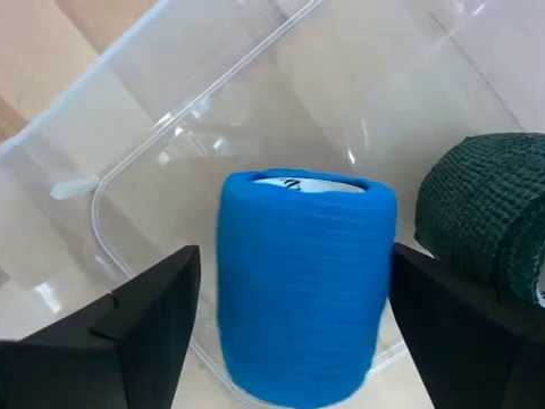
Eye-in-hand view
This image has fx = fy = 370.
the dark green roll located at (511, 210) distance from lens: 0.08 m
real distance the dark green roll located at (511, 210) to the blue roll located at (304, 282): 0.05 m
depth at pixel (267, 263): 0.09 m
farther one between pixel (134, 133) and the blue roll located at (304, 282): pixel (134, 133)
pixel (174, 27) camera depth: 0.12 m
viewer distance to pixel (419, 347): 0.09 m
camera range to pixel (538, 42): 0.12 m
